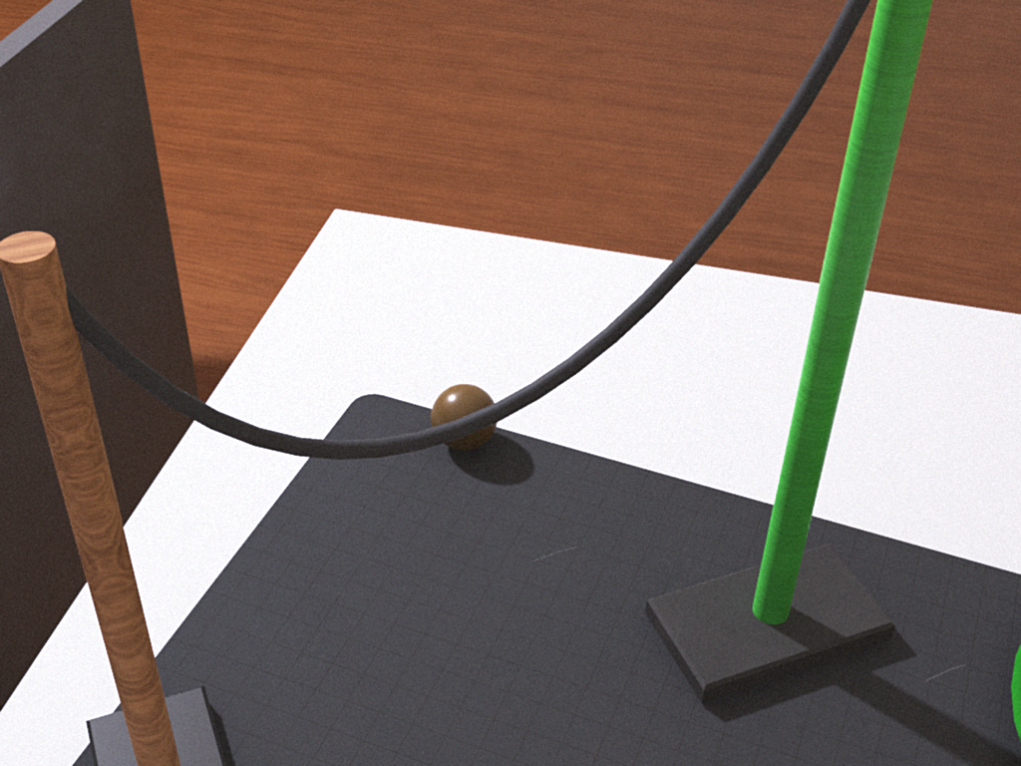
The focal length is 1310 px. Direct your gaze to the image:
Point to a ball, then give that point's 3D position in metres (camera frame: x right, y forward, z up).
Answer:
[459,407], at (-0.032, 0.817, -0.015)

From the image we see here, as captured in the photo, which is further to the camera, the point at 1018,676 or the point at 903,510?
the point at 903,510

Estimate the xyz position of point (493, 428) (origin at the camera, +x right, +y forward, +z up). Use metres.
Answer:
(-0.011, 0.829, -0.029)

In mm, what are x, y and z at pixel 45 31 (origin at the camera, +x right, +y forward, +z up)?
(-319, 901, 241)

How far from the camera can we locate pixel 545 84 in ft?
8.615

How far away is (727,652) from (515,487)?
7.11 inches

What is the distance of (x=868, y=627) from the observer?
718 millimetres

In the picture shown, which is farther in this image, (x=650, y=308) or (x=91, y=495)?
(x=650, y=308)

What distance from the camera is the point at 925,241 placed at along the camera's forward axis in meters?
2.209

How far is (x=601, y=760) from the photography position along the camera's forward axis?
0.667 m

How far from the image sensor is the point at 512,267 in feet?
3.304

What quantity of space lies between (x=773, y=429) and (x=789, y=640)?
7.60 inches

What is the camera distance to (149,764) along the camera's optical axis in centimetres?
59.0

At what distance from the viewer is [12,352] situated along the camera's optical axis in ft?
3.048

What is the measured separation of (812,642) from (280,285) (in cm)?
149.3

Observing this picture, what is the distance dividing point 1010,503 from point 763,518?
6.23 inches

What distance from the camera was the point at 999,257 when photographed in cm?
217.6

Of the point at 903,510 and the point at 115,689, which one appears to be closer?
the point at 115,689
